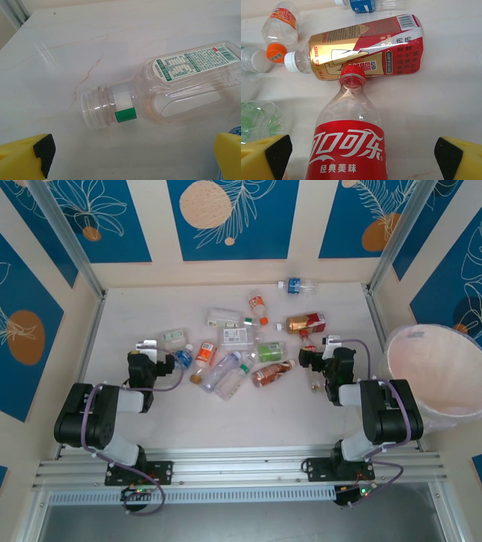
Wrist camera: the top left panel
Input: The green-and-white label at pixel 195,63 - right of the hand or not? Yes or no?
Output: yes
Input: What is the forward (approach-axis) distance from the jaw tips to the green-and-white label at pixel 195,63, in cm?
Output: 6.8
